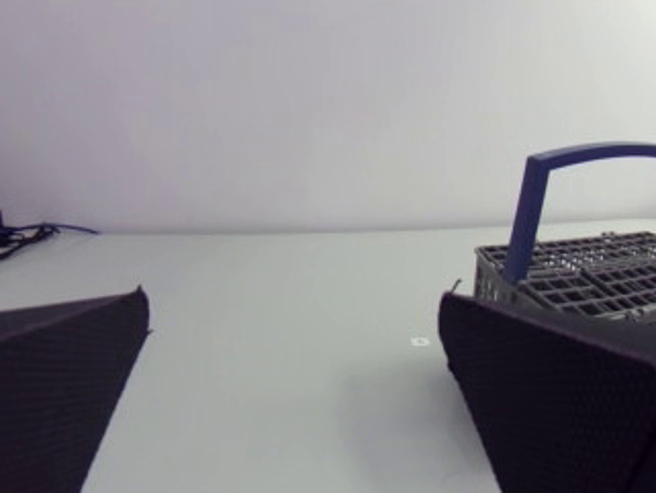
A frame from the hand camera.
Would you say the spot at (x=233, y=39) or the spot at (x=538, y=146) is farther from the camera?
the spot at (x=538, y=146)

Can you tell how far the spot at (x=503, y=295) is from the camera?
around 0.318 metres

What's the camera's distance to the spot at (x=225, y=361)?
around 0.429 metres

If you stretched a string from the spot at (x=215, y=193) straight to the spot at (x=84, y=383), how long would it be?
around 0.733 metres

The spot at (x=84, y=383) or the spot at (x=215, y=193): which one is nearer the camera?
the spot at (x=84, y=383)

